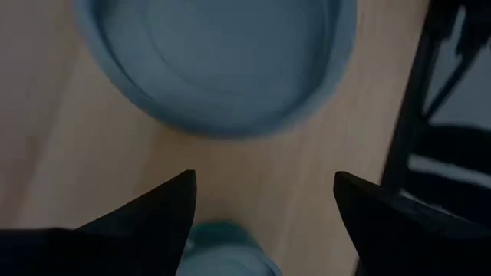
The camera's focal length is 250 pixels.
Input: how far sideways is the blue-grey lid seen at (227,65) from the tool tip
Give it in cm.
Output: left by 1.5 cm
